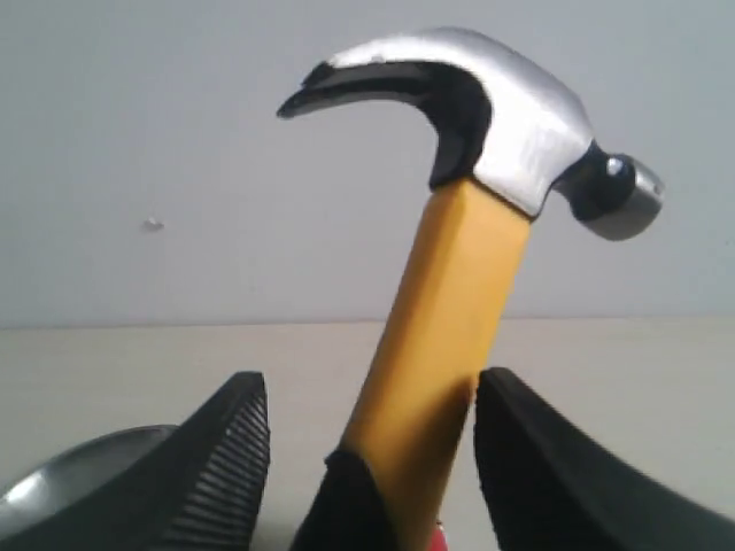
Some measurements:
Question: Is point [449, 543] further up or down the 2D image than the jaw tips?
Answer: Down.

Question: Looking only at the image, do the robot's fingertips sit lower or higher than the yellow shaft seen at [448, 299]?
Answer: Lower.

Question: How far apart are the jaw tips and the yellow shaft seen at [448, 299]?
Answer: 2.9 cm.

